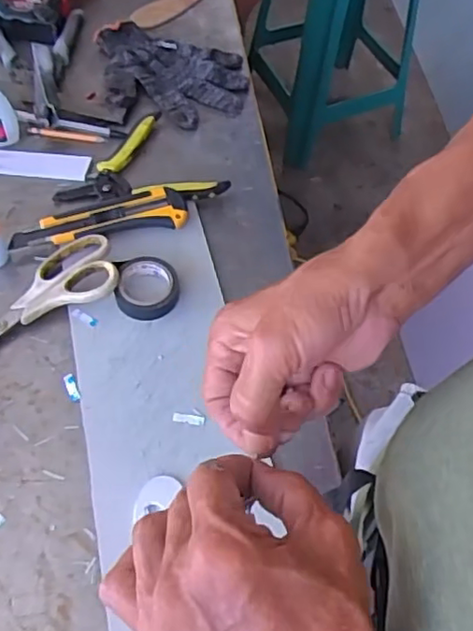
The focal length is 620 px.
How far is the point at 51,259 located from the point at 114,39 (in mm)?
323

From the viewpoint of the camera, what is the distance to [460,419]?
11.47 inches

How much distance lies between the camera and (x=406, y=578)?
279 mm

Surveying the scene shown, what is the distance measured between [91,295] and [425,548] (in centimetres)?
36.3

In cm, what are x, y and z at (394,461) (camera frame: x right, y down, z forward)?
(7.9, 7.3, 31.7)

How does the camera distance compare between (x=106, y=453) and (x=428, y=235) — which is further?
(x=106, y=453)

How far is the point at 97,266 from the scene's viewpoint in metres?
0.564

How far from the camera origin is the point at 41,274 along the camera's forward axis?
57.1 cm

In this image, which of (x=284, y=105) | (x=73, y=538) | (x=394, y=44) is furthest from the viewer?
(x=394, y=44)

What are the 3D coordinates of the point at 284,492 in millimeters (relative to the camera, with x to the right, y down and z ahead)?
(22, 81, 290)

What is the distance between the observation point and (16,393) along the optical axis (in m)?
0.525

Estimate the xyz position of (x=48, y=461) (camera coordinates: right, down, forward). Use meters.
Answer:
(-0.147, 0.113, 0.497)

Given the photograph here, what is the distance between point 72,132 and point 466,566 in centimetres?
58.1

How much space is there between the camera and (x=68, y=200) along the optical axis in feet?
2.059

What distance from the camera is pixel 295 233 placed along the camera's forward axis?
156.8 centimetres

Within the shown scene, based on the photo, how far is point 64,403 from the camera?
0.521 meters

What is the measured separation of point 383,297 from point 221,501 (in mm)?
131

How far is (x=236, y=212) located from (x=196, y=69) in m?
0.224

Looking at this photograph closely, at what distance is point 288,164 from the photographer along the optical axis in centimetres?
165.1

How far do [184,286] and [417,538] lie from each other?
0.338 meters

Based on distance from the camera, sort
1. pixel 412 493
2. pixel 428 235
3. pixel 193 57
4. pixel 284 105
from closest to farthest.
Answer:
pixel 412 493
pixel 428 235
pixel 193 57
pixel 284 105

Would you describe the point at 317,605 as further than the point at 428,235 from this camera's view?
No

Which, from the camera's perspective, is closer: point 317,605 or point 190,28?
point 317,605
